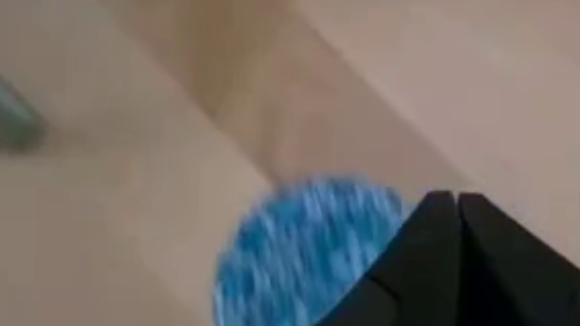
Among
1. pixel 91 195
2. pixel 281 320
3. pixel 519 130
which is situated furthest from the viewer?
pixel 91 195

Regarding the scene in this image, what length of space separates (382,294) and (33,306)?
0.19 m

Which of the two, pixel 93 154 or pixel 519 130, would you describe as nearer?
pixel 519 130

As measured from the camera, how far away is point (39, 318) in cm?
23.2

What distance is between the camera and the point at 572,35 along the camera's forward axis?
221mm

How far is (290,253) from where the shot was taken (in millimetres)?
177

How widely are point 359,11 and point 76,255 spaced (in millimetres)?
126

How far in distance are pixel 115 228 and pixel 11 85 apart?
2.66 inches

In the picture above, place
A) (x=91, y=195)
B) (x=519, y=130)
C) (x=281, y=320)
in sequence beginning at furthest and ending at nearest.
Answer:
1. (x=91, y=195)
2. (x=519, y=130)
3. (x=281, y=320)

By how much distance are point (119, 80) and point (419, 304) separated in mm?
198

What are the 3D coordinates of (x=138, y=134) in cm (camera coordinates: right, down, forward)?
(-5.1, -1.0, 24.1)

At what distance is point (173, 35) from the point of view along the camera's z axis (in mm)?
248

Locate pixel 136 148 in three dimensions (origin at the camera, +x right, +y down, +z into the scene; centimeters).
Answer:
(-5.1, -0.5, 24.0)

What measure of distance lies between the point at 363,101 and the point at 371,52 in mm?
19

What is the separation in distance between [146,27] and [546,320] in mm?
213

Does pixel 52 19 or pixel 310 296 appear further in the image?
pixel 52 19

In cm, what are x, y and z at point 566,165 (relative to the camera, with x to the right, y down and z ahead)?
(9.2, 0.1, 21.2)

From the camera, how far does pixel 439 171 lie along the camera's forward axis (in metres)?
0.22

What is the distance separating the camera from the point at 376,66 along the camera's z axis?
9.10 inches

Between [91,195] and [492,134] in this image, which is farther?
[91,195]

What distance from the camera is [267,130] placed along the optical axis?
0.23 m

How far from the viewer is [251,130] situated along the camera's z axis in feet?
0.77

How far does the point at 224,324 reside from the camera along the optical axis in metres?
0.17
